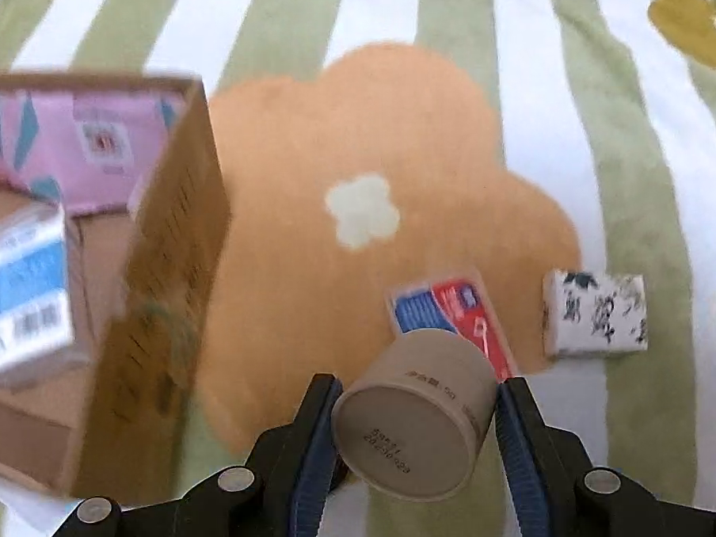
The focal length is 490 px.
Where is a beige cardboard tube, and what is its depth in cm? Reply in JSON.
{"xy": [413, 417], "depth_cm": 10.2}
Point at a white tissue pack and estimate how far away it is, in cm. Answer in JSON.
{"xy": [595, 311], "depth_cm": 28.3}
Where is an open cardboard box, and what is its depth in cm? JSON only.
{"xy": [159, 290], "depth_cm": 18.1}
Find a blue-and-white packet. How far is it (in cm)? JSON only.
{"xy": [24, 302], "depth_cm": 19.6}
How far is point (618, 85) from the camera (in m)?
0.411
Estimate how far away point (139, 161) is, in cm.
22.3
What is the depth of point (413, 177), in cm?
31.9
